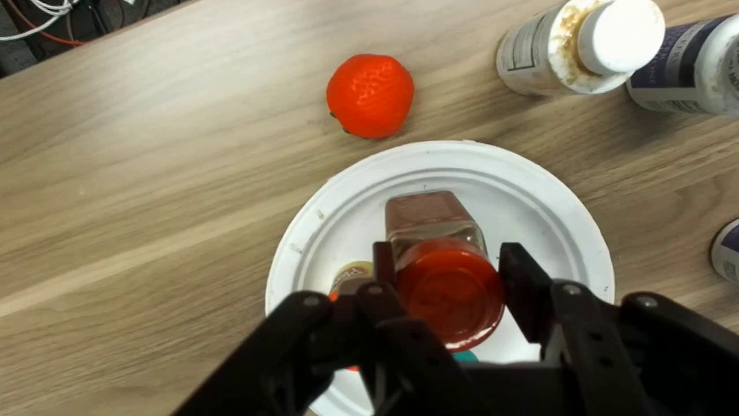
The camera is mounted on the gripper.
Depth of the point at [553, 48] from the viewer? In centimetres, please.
Approximately 17.4 centimetres.
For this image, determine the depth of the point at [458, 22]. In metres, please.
The point at [458, 22] sits about 0.240 metres away.
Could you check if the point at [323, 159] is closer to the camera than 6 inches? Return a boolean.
False
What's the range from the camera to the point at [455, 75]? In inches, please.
9.8 inches from the camera.
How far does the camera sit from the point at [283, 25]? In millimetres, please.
The camera is 238 millimetres from the point at [283, 25].
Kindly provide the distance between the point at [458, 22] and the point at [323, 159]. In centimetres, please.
About 11.0 centimetres apart.
